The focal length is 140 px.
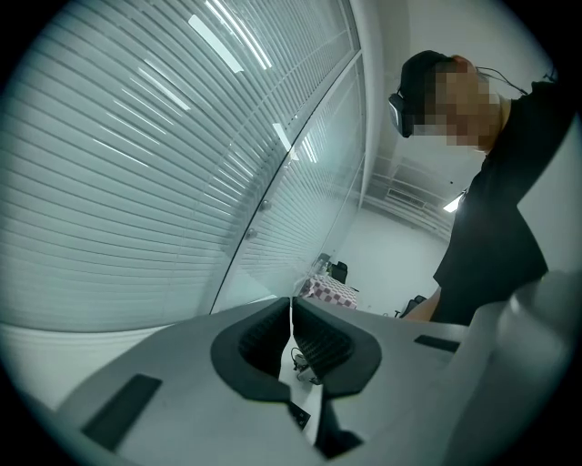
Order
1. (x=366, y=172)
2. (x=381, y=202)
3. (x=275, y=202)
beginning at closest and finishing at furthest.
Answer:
(x=275, y=202) < (x=366, y=172) < (x=381, y=202)

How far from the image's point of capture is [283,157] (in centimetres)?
46.7

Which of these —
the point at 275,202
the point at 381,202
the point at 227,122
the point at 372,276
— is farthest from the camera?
the point at 372,276

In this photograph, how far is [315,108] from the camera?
0.467 meters

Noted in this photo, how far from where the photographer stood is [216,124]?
9.63 inches

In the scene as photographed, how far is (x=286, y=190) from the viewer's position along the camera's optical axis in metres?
0.590

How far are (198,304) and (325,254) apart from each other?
185.9 centimetres

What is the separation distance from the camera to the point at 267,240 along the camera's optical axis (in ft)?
2.066

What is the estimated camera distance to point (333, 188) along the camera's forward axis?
1134 mm

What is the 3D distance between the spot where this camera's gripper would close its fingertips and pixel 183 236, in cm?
33.9

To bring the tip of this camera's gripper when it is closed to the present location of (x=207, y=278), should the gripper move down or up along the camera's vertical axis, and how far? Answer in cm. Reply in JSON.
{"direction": "down", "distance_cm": 10.0}

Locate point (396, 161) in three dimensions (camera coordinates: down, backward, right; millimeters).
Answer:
(-1634, -2491, 2421)

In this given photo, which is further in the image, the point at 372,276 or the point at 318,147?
the point at 372,276

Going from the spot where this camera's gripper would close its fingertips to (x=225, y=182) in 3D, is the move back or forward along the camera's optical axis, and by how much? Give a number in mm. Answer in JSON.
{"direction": "forward", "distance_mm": 228}

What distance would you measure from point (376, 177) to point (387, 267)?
2.651m

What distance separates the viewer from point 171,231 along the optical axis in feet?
0.865

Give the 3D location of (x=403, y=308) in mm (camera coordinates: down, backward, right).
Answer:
(2411, -3280, 3516)

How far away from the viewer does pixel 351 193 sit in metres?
1.887

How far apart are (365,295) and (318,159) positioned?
4363mm

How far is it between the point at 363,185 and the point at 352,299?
6.895ft

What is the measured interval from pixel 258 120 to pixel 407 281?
5129 mm

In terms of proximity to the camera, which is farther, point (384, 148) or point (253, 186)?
point (384, 148)

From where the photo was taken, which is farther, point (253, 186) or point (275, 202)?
point (275, 202)

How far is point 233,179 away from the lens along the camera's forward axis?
0.355 m

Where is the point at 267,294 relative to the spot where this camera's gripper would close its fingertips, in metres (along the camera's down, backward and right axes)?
(0.380, -0.794, -0.174)

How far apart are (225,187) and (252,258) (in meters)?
0.331

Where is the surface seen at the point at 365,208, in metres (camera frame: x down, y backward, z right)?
(-0.742, -3.965, 2.302)
